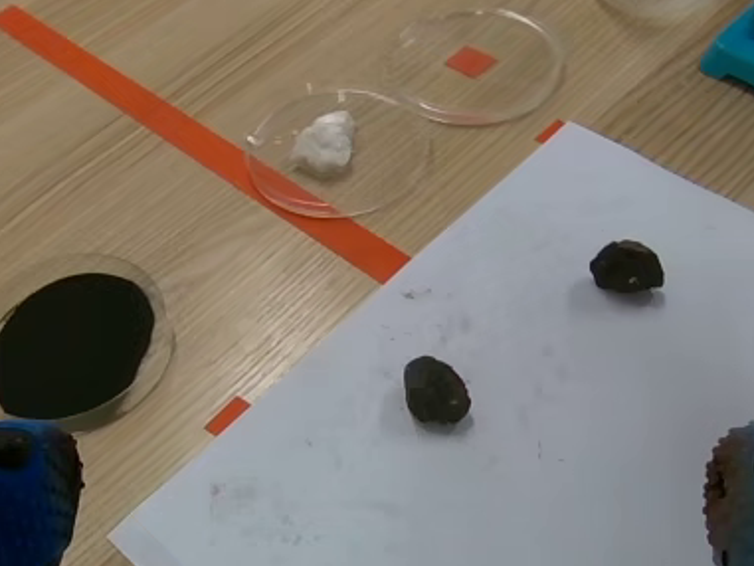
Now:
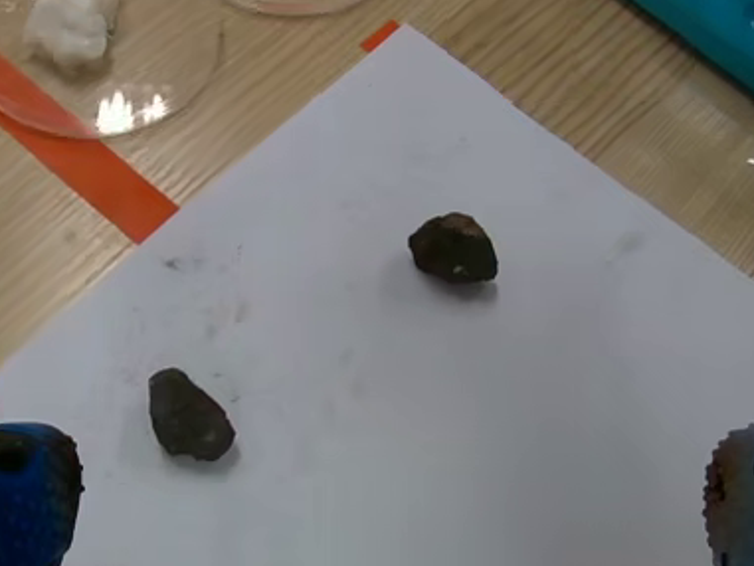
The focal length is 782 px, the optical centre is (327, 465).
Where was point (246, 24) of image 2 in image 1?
[448, 133]
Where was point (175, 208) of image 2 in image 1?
[408, 258]
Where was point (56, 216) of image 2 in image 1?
[322, 270]
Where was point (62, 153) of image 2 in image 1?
[323, 228]
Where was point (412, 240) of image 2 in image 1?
[593, 264]
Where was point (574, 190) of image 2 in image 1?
[720, 223]
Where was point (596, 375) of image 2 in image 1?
out of view
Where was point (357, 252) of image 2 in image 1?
[549, 278]
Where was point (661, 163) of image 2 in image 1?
out of view
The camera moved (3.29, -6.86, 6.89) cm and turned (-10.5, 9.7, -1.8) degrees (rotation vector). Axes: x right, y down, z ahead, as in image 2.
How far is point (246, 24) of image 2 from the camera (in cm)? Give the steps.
In image 1: (448, 133)
Lens distortion: small
Corrected for the turn = (448, 133) rotated by (10.5, -9.7, 1.8) degrees = (333, -44)
Shift in x = 333 - 246 = 87 px
Pixels from centre = 333 - 327 = 6 px
Depth = (focal length * move right - pixels from centre * move ahead) / shift = (782 * 3.29 - 6 * 6.89) / 87 = (2572.78 - 41.34) / 87 = 2531.44 / 87 = 29.1 cm
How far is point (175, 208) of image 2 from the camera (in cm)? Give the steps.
In image 1: (408, 258)
Lens distortion: small
Corrected for the turn = (408, 258) rotated by (10.5, -9.7, 1.8) degrees = (285, 97)
Shift in y = 97 - 208 = -111 px
Pixels from centre = 97 - 465 = -368 px
Depth = (focal length * move down - pixels from centre * move ahead) / shift = (782 * (-6.86) - (-368) * 6.89) / (-111) = (-5364.52 - (-2535.52)) / (-111) = -2829 / (-111) = 25.5 cm
